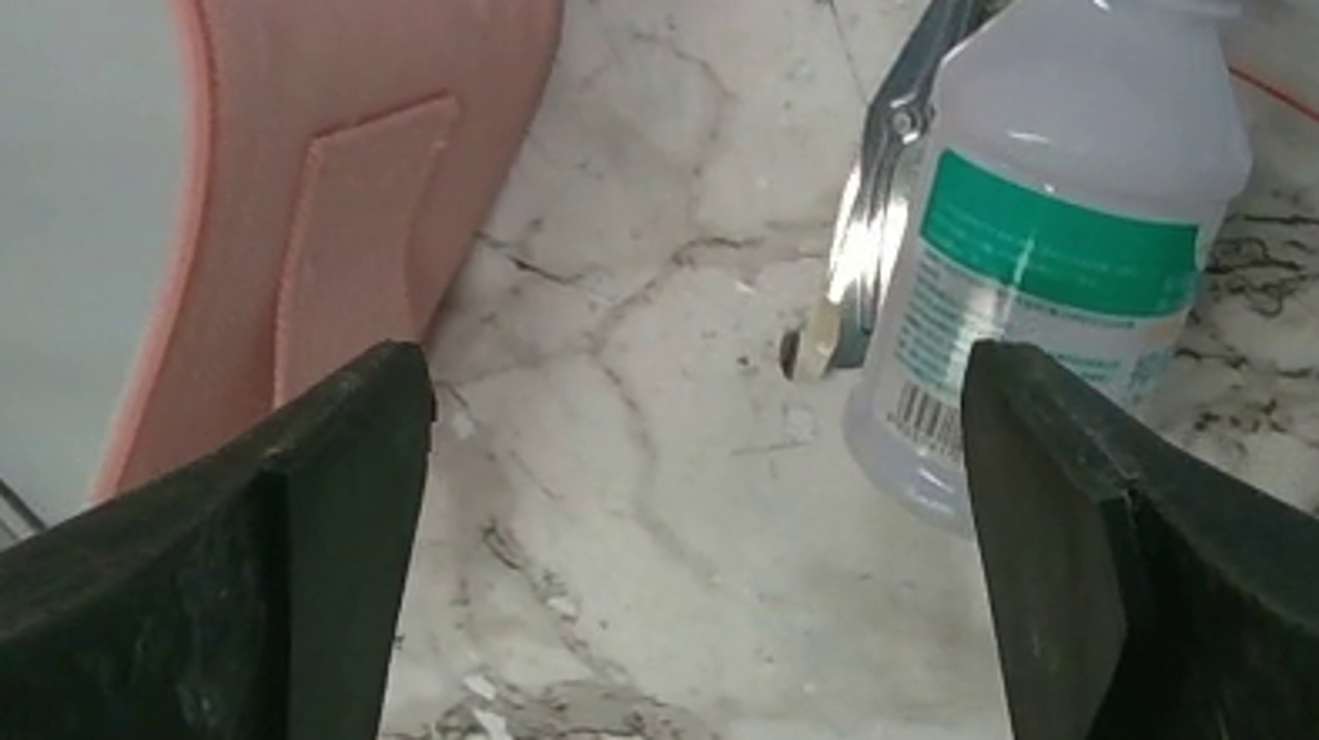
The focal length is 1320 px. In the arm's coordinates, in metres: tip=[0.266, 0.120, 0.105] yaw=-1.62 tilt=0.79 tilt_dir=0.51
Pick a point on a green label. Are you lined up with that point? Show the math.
Green label: at (1012, 236)
Where the gripper would land, going straight down: (875, 247)
Offset right in the picture ≈ 0.024 m
Offset up in the picture ≈ 0.006 m
Picture right, in the arm's axes = (cos(yaw), sin(yaw)) = (cos(-1.62), sin(-1.62)) = (-0.049, -0.999)
Picture up, in the arm's axes = (-sin(yaw), cos(yaw)) = (0.999, -0.049)
Move = offset right × picture right + offset up × picture up = 0.024 × (-0.049, -0.999) + 0.006 × (0.999, -0.049) = (0.005, -0.024) m
Target = tip + move = (0.266, 0.120) + (0.005, -0.024) = (0.271, 0.096) m
Length of the move = √(0.005² + (-0.024)²) = 0.025 m
Lined up (within 0.02 m)? 0.025 ≥ 0.02, so no
